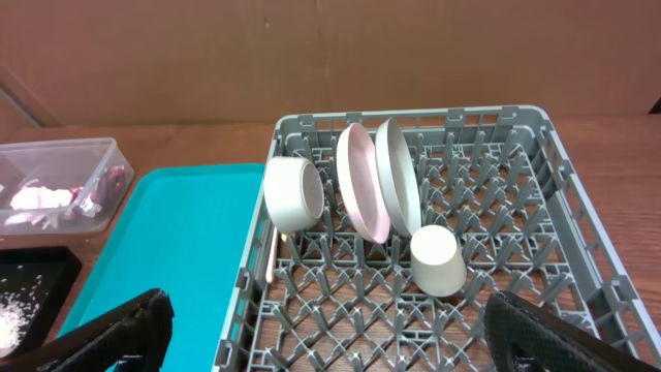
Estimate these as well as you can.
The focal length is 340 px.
the depth at the spot at pixel (351, 309)? (Unit: mm) Answer in JSON.
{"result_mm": 494}
How do the spot at pixel (275, 162) and the spot at pixel (250, 127) compare, which is closer to the camera? Answer in JSON.
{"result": "spot at pixel (275, 162)"}
Depth-wise, how much farther is the spot at pixel (207, 134) than the spot at pixel (614, 203)? (Unit: mm) Answer in JSON.
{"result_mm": 258}
Need depth of the spot at pixel (108, 70) from the camera. (Unit: mm) Answer in JSON.
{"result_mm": 780}
What's the camera depth reading for the spot at pixel (21, 38)? (Unit: mm) Answer in JSON.
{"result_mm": 749}
